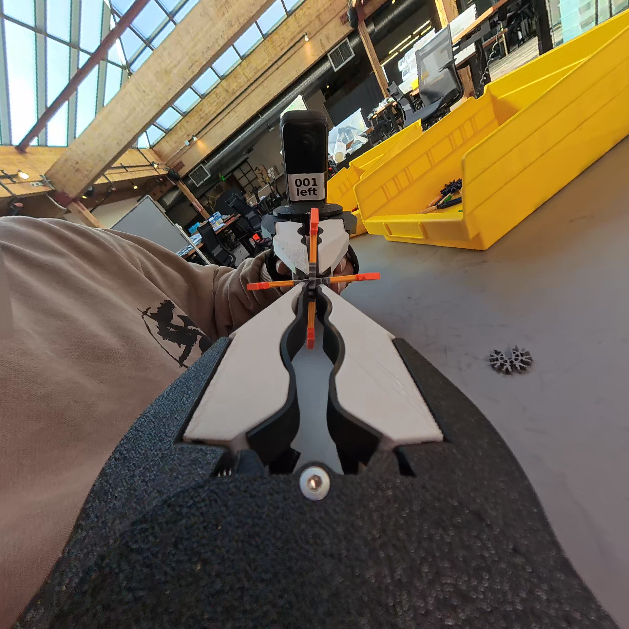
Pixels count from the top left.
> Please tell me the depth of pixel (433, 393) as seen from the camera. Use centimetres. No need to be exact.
It's 8 centimetres away.
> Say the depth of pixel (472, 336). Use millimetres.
The camera is 208 millimetres from pixel (472, 336).
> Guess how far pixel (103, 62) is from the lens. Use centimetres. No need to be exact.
The depth is 477 centimetres.
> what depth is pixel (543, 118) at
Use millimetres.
That's 237 millimetres.
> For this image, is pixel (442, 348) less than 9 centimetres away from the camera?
no
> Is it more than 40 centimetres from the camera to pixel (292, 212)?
no
